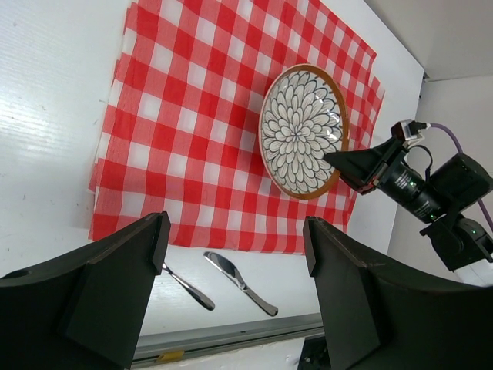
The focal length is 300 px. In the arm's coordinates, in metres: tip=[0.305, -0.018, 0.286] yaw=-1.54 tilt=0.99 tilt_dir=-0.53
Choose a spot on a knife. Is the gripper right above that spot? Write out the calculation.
Knife: pixel (221, 262)
Where the gripper would land: (100, 184)
Error right in the image ≈ 0.183 m
Error up in the image ≈ -0.138 m
Image right, in the arm's axes = (cos(yaw), sin(yaw)) = (cos(-1.54), sin(-1.54)) = (0.031, -1.000)
Image up, in the arm's axes = (-sin(yaw), cos(yaw)) = (1.000, 0.031)
Move = error right × image right + error up × image up = 0.183 × (0.031, -1.000) + (-0.138) × (1.000, 0.031) = (-0.132, -0.187) m
Target = tip + move = (0.305, -0.018) + (-0.132, -0.187) = (0.173, -0.205) m
Distance to move = √((-0.132)² + (-0.187)²) = 0.229 m
Lined up (within 0.02 m)? 0.229 ≥ 0.02, so no
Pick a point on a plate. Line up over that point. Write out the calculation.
Plate: pixel (303, 126)
Where the gripper would land: (100, 184)
Error right in the image ≈ 0.311 m
Error up in the image ≈ 0.084 m
Image right, in the arm's axes = (cos(yaw), sin(yaw)) = (cos(-1.54), sin(-1.54)) = (0.031, -1.000)
Image up, in the arm's axes = (-sin(yaw), cos(yaw)) = (1.000, 0.031)
Move = error right × image right + error up × image up = 0.311 × (0.031, -1.000) + 0.084 × (1.000, 0.031) = (0.094, -0.308) m
Target = tip + move = (0.305, -0.018) + (0.094, -0.308) = (0.399, -0.326) m
Distance to move = √(0.094² + (-0.308)²) = 0.322 m
Already lined up (within 0.02 m)? 0.322 ≥ 0.02, so no
